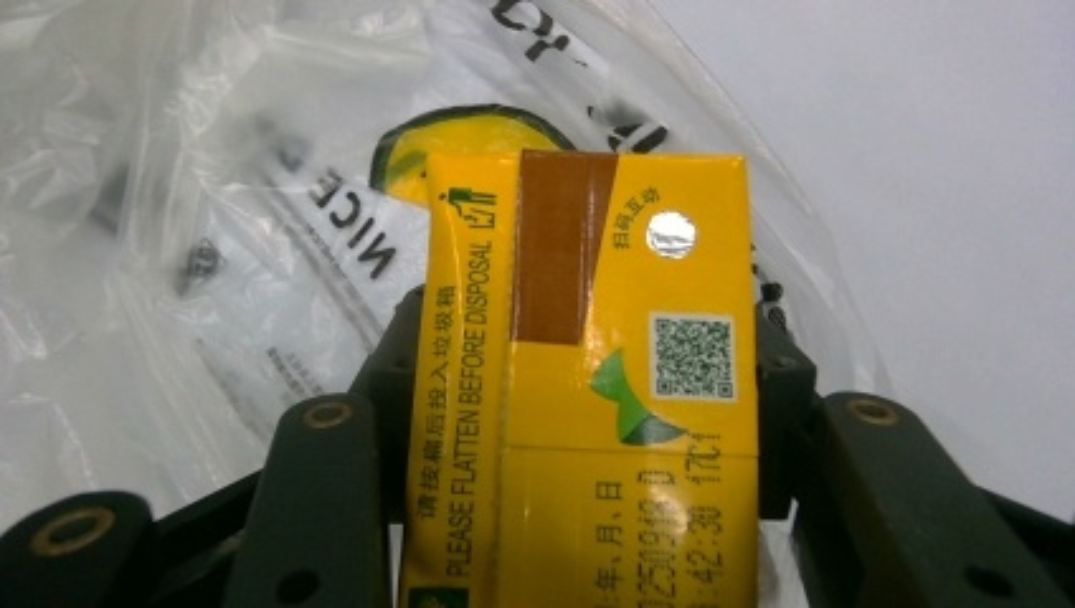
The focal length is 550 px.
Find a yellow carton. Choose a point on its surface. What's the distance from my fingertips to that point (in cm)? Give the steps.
Where the fingertips would meet: pixel (580, 335), depth: about 11.2 cm
Yellow carton: pixel (594, 492), depth: about 7.0 cm
Ahead = object depth - fingertip depth = 7.0 - 11.2 = -4.2 cm
Right of the fingertips: about -0.1 cm
Down from the fingertips: about 1.8 cm
Distance = sqrt(ahead^2 + right^2 + down^2) = sqrt((-4.2)^2 + (-0.1)^2 + 1.8^2) = 4.6 cm
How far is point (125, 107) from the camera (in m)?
0.19
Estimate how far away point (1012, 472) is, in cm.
18.9
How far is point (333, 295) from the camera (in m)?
0.21
